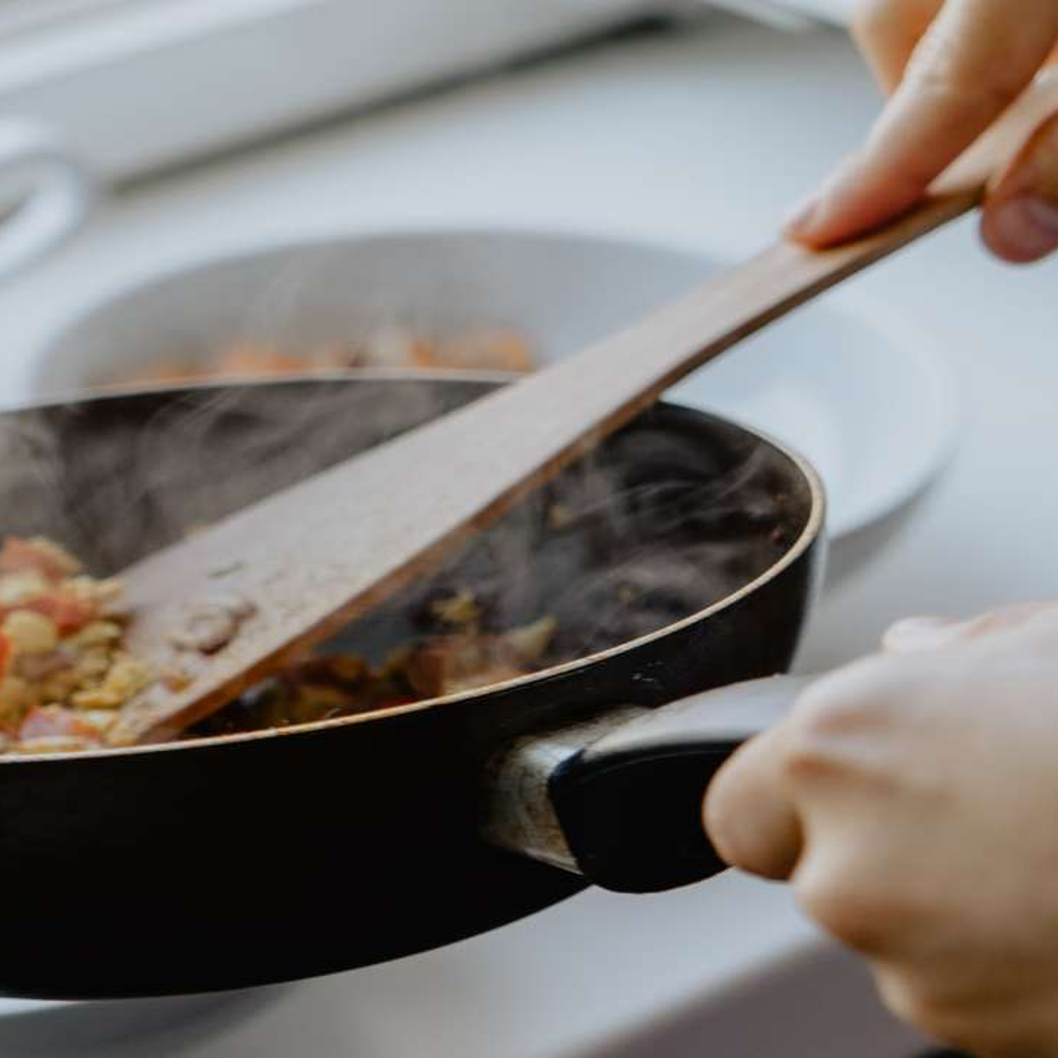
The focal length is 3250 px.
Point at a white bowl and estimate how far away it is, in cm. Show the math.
Pixel: (563, 309)
Opposite edges: (55, 329), (954, 396)
Size in pixels = √((954 − 55)² + (396 − 329)²) = 901 px
Real size ≈ 22.0 cm
Depth = focal length × real size ÷ size in pixels = 3250 × 22.0 ÷ 901 = 79.4 cm
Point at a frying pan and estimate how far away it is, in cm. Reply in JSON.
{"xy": [206, 805], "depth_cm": 51.5}
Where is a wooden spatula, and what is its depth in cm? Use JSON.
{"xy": [484, 453], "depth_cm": 62.3}
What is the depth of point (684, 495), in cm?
64.1
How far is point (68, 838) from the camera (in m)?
0.52
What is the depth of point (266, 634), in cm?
60.7
